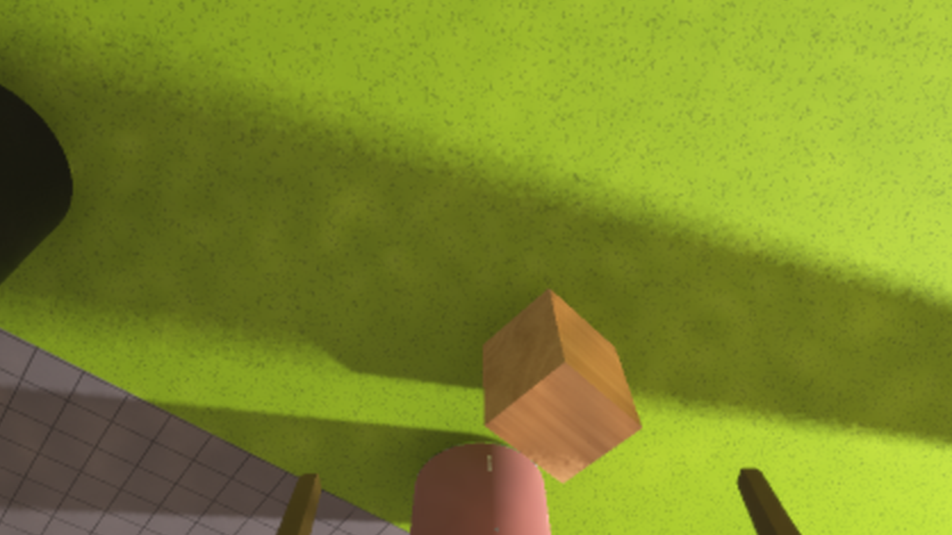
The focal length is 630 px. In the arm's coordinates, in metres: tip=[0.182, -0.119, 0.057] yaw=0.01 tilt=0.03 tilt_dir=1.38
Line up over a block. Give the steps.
Block: pixel (556, 388)
Where the gripper would land: (508, 276)
Offset right in the image ≈ 0.012 m
Offset up in the image ≈ -0.013 m
Image right, in the arm's axes = (cos(yaw), sin(yaw)) = (cos(0.01), sin(0.01)) = (1.000, 0.010)
Image up, in the arm's axes = (-sin(yaw), cos(yaw)) = (-0.010, 1.000)
Move = offset right * image right + offset up * image up = 0.012 * (1.000, 0.010) + (-0.013) * (-0.010, 1.000) = (0.012, -0.013) m
Target = tip + move = (0.182, -0.119) + (0.012, -0.013) = (0.194, -0.132) m
Length of the move = sqrt(0.012^2 + (-0.013)^2) = 0.018 m
Already lined up (within 0.02 m)? 0.018 < 0.02, so yes
